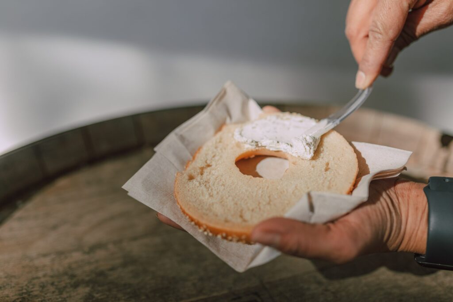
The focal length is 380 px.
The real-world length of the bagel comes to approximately 11 cm.
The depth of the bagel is 22 cm.
